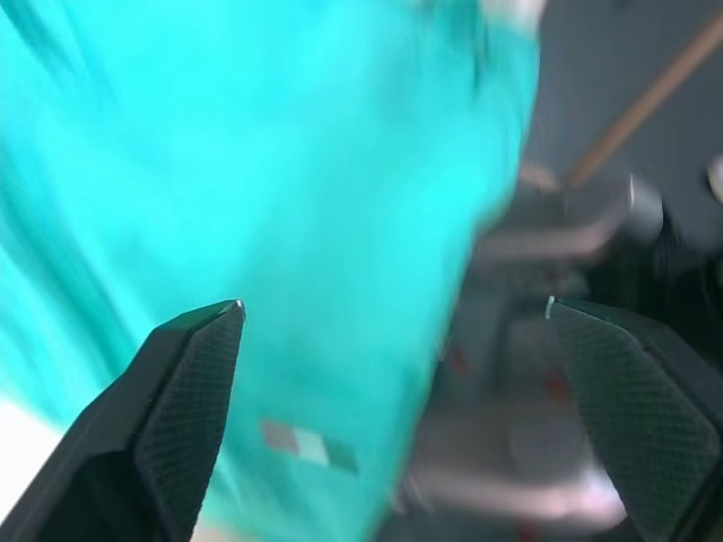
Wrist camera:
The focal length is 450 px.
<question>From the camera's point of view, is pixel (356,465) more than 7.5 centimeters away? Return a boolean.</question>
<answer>true</answer>
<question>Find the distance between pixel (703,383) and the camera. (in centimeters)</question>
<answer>7 centimeters</answer>
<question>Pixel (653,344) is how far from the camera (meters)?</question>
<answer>0.07 meters</answer>
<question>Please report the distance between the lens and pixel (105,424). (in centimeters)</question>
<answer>6 centimeters</answer>
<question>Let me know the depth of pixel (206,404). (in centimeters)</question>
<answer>8 centimeters</answer>
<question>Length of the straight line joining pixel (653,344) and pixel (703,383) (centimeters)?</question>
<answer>1 centimeter</answer>
